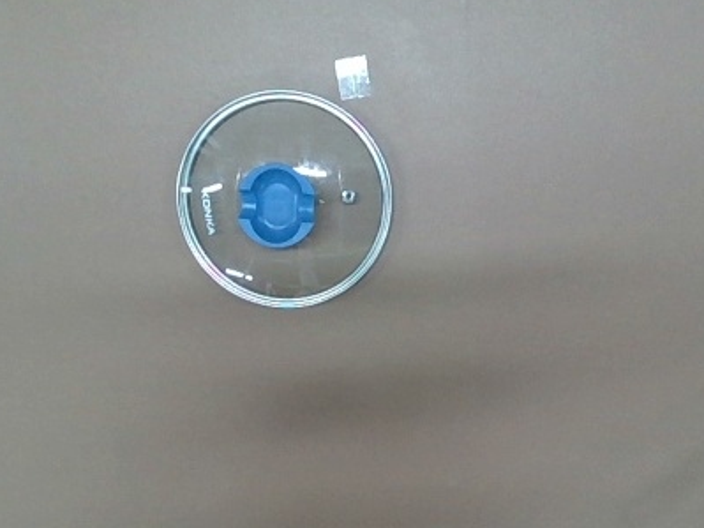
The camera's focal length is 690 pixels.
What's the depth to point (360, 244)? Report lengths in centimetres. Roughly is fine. 55 centimetres
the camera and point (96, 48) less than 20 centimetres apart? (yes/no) No
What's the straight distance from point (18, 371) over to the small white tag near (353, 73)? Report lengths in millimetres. 374 millimetres
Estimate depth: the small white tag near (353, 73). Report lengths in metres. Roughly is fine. 0.53 metres
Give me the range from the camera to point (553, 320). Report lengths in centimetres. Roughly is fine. 56 centimetres
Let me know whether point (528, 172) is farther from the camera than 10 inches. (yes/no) Yes
